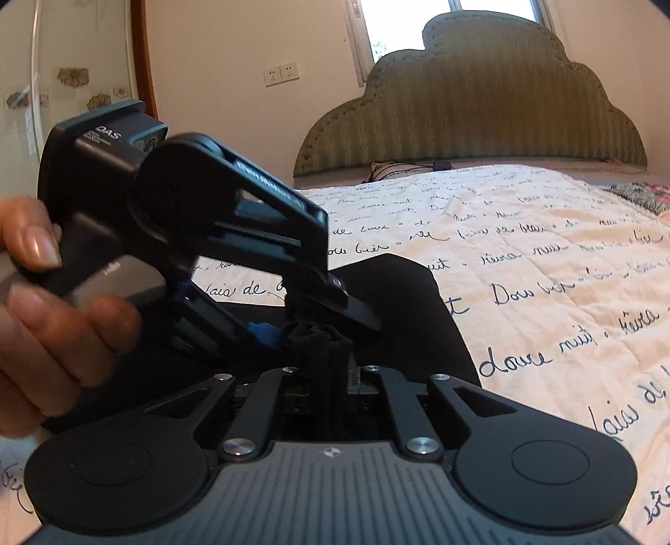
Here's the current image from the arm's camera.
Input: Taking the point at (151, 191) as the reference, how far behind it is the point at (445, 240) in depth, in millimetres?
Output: 214 millimeters
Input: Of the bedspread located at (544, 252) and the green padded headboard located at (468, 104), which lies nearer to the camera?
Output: the bedspread
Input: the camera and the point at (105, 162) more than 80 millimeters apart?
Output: yes
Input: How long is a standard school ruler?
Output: A standard school ruler is usually 30 centimetres long, or about 12 inches.
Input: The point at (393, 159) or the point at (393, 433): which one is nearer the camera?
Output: the point at (393, 433)
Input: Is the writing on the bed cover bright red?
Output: No, the writing on the bed cover is dark, a blue-black colour.
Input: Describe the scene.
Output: A hand holds a black gripper device in a bedroom, with its dark jaws and a black item in the foreground. Behind it is a bed with a pale cover printed with handwritten-style words and a curved, padded headboard. A window and a wall socket are visible on the far wall.
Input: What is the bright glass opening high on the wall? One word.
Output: Window
